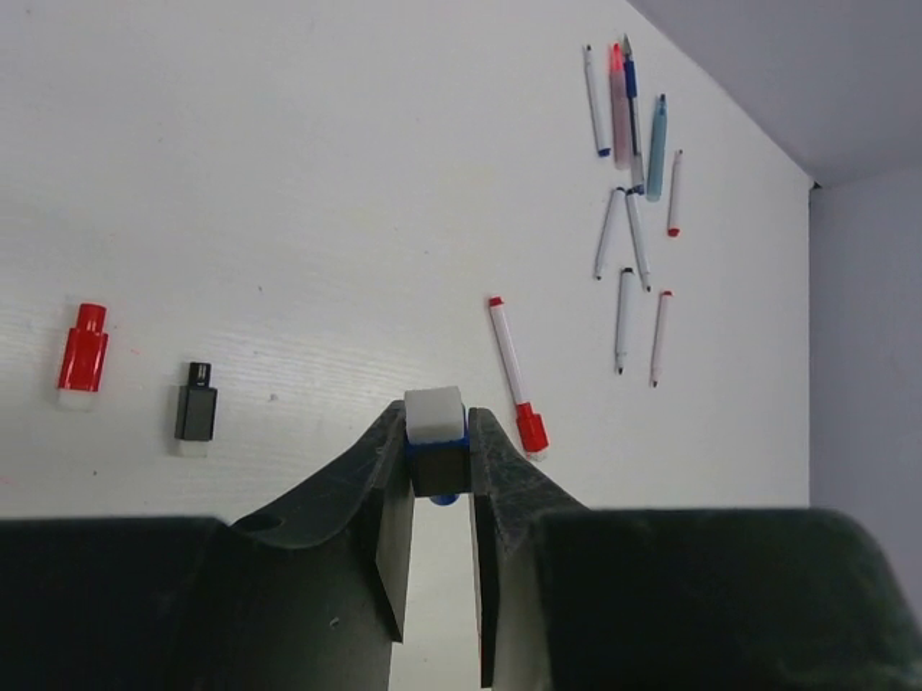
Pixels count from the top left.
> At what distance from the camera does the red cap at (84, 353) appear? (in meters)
0.21 meters
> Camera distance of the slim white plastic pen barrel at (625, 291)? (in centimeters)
46 centimeters
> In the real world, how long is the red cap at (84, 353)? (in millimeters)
33 millimeters
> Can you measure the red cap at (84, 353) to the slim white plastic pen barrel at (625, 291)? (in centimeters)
37 centimeters
